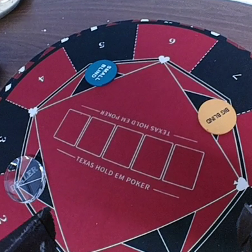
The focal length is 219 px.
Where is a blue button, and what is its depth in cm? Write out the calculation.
Location: (101, 71)
Edges: (86, 80), (116, 65)
Size in pixels = sqrt((116 - 86)^2 + (80 - 65)^2) = 34 px
Real size: about 4.9 cm
Depth = focal length * real size / size in pixels = 219 * 4.9 / 34 = 31.6 cm
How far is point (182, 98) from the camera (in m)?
0.280
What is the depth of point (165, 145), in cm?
24.8
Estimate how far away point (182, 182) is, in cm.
22.4
